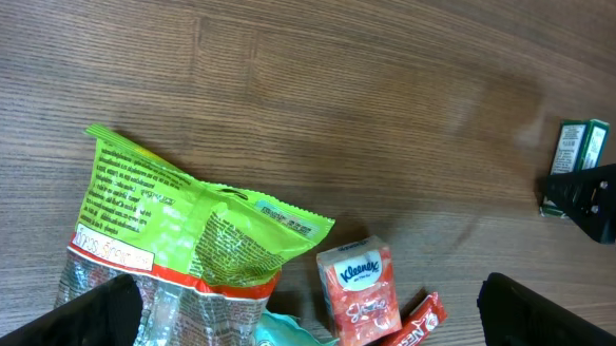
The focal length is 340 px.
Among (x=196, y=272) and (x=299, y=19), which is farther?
(x=299, y=19)

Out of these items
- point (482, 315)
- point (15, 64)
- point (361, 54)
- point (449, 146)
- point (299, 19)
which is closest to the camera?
point (482, 315)

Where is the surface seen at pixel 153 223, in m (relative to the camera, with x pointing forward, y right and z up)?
(0.184, -0.083, -0.027)

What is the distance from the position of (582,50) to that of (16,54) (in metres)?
0.476

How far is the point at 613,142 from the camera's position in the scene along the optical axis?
1.265 feet

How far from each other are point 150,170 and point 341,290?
149 mm

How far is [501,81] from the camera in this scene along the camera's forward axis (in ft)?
1.023

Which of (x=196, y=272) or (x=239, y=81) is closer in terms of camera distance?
(x=196, y=272)

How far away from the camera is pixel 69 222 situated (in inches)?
7.94

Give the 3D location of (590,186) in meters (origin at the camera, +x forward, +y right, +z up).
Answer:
(0.295, 0.248, -0.012)

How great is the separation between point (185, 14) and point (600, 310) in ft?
1.816

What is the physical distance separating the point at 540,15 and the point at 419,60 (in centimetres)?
15.1

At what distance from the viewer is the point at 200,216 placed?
0.615 feet

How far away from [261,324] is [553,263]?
0.332 metres

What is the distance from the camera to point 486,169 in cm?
31.8

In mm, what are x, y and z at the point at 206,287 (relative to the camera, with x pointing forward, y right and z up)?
(187, -55, -62)

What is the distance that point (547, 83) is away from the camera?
33.5cm

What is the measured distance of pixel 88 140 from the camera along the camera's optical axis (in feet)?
0.658

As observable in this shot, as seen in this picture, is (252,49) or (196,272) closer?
(196,272)

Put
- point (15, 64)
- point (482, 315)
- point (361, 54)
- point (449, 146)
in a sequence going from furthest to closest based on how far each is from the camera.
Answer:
point (449, 146) → point (361, 54) → point (15, 64) → point (482, 315)

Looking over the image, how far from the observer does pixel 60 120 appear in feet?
0.638

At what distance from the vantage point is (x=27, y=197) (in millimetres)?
193

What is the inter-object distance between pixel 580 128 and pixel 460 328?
23.1cm
